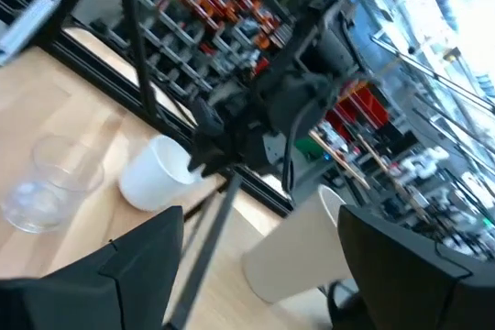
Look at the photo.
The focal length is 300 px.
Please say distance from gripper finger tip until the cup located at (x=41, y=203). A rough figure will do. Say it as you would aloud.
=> Thirty centimetres
